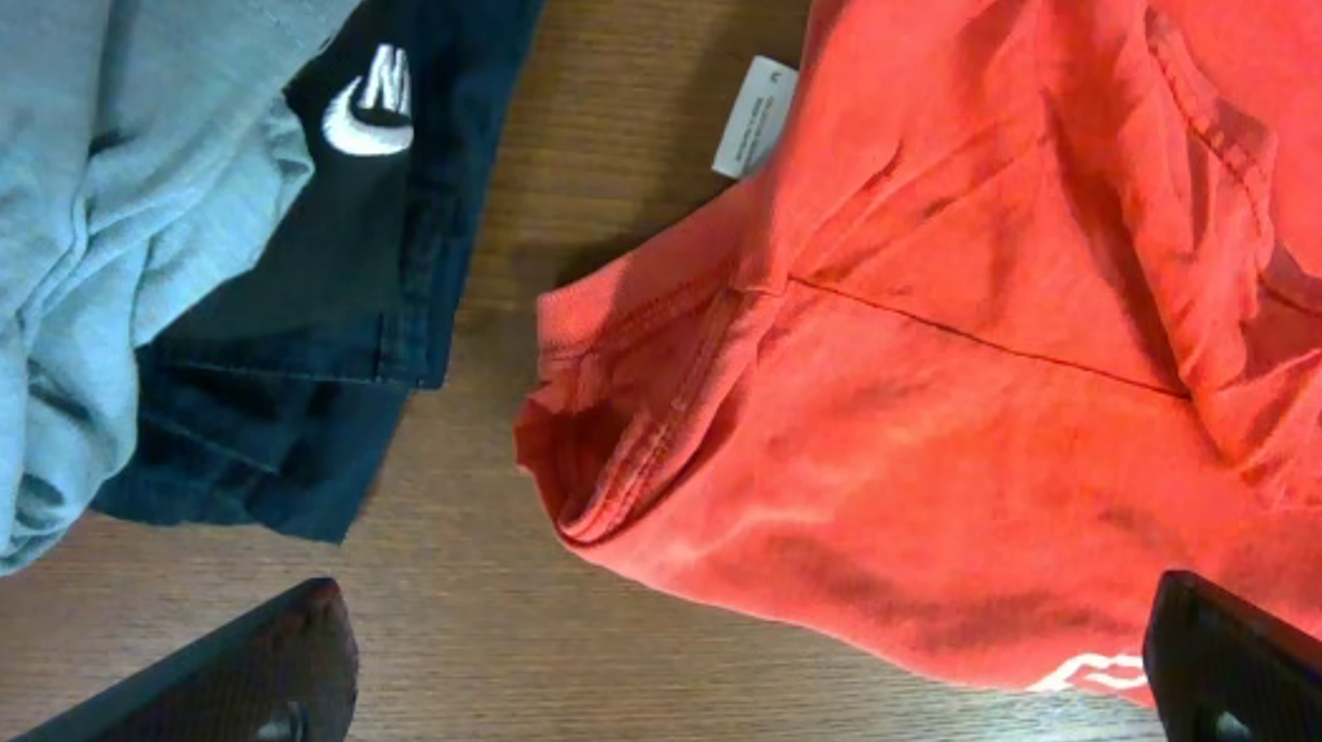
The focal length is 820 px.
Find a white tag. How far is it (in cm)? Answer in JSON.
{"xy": [758, 122], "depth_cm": 22.5}
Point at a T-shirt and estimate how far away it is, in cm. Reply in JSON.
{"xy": [1103, 324], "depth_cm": 23.2}
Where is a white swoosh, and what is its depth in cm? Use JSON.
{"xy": [364, 140], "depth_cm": 17.6}
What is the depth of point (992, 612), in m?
0.244
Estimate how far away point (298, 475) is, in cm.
21.4
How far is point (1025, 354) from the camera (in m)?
0.230
